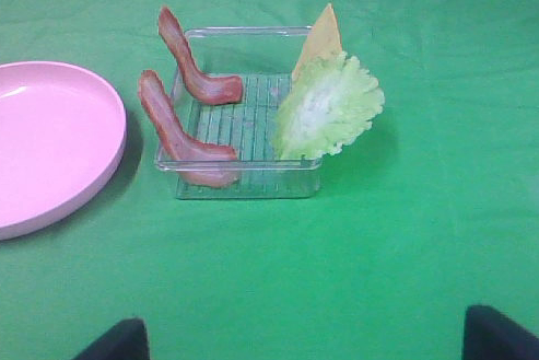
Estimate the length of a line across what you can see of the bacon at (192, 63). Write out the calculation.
Real size ≈ 9.6 cm
Edges: (158, 30), (232, 102)
Apparent size = √((232 − 158)² + (102 − 30)²) = 103 px
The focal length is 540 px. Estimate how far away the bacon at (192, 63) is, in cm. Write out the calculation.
Depth = focal length × real size / apparent size = 540 × 9.6 / 103 = 50.3 cm
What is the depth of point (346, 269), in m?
0.412
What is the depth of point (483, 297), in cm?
39.6
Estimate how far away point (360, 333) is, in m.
0.378
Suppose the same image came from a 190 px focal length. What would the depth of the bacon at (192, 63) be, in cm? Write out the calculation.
Depth = focal length × real size / apparent size = 190 × 9.6 / 103 = 17.7 cm
